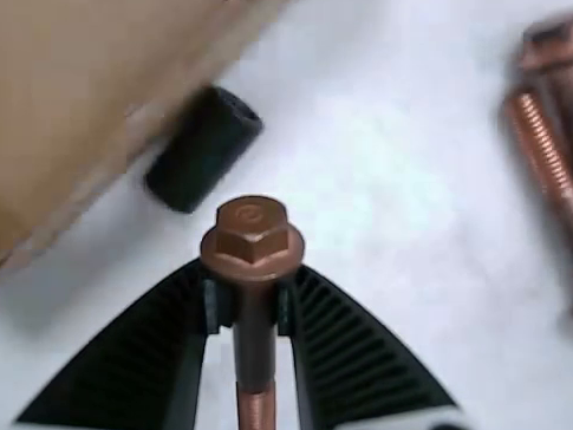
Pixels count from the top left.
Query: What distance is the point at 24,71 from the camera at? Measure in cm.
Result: I'd estimate 17.4 cm.
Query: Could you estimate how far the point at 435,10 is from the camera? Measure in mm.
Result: I'd say 159 mm.
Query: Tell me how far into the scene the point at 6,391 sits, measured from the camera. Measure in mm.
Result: Roughly 212 mm.
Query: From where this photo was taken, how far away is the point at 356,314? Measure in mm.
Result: The point at 356,314 sits about 113 mm away.
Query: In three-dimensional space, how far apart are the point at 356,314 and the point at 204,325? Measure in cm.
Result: 3.2 cm or so.
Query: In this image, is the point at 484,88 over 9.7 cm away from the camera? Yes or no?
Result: yes
